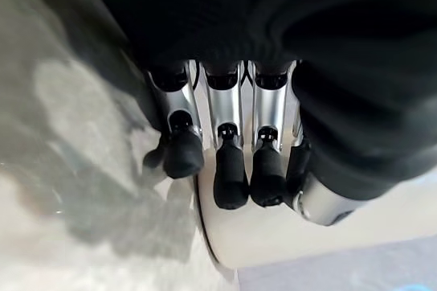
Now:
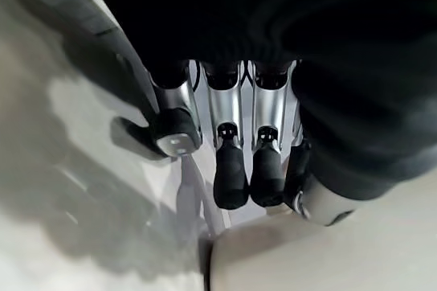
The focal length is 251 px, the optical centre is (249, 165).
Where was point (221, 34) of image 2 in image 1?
on the gripper
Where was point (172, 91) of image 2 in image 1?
on the gripper
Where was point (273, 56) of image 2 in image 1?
on the gripper
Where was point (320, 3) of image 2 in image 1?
on the gripper
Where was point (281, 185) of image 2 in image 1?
on the gripper
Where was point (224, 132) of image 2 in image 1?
on the gripper
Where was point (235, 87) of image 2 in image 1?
on the gripper
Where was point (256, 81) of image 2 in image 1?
on the gripper
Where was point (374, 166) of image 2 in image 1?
on the gripper
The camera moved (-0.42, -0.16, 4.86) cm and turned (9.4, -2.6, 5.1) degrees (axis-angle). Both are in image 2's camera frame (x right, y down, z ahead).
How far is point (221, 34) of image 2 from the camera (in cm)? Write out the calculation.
In image 1: it moves with the camera, so can't triangulate
Depth: about 6.7 cm
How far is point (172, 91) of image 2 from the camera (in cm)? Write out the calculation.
In image 1: it moves with the camera, so can't triangulate
Depth: about 10.8 cm
